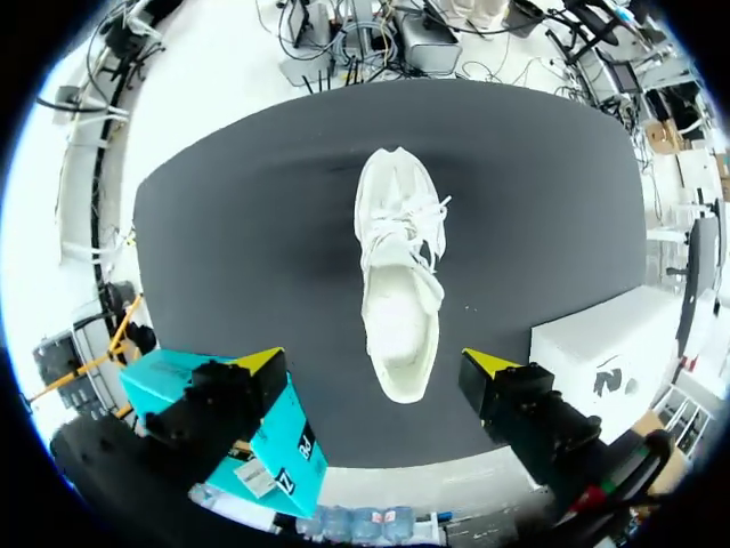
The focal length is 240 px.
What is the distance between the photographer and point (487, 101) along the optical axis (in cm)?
27.2

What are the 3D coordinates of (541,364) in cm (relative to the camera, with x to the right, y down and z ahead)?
(26.1, 14.7, 27.8)

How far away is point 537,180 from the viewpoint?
0.28 m

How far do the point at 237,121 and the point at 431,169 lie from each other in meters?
0.33

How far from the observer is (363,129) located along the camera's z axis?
11.67 inches

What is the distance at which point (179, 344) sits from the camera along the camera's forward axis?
1.256ft

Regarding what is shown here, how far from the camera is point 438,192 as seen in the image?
0.30 m

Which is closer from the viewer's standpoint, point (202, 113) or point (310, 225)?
point (310, 225)

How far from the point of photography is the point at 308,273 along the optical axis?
1.086 ft

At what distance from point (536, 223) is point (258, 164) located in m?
0.43

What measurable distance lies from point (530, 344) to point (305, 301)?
0.37 metres

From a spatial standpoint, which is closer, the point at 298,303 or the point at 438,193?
the point at 438,193

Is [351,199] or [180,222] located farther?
[180,222]

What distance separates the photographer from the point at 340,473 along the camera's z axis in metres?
0.39

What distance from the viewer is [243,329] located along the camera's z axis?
0.36 meters

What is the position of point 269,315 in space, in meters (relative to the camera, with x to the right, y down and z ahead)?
(-0.157, 0.073, 0.347)

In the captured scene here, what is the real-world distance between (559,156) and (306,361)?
0.54m

